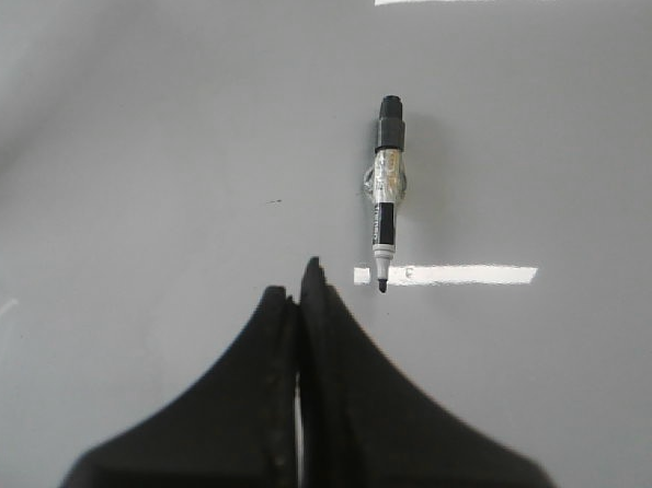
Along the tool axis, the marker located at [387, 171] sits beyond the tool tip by 9.8 inches.
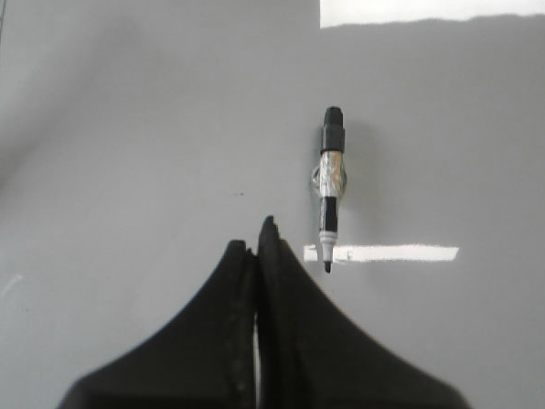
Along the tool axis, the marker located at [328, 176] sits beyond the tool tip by 9.6 inches.
